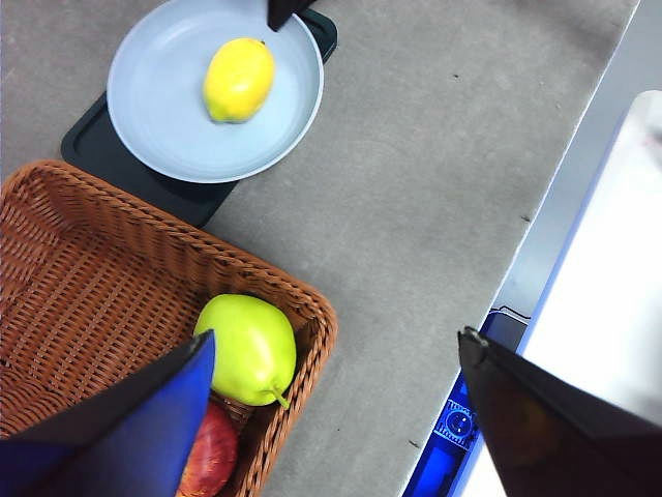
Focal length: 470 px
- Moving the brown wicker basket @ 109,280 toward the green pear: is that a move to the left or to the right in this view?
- Right
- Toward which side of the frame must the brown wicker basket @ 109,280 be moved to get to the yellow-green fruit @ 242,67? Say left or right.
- Right
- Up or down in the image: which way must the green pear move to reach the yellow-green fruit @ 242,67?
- Up
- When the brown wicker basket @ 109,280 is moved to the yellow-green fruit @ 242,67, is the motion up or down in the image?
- Up
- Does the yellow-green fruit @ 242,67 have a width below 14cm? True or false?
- True
